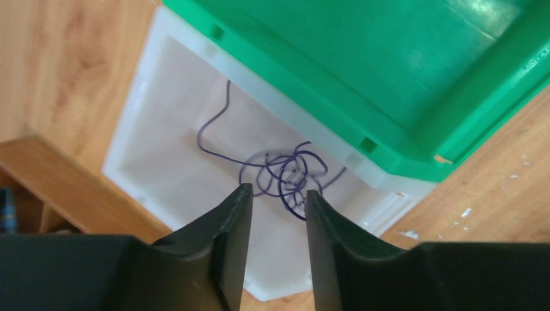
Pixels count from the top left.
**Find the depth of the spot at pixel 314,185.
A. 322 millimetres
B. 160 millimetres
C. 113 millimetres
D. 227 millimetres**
D.

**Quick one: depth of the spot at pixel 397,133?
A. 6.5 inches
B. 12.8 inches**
A.

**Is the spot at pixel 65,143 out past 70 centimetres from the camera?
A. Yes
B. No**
B.

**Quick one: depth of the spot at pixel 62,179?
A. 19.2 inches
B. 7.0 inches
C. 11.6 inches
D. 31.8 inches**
C.

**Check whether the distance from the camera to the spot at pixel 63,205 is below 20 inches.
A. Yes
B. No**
A.

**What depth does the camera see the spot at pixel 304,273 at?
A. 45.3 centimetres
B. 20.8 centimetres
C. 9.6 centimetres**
B.

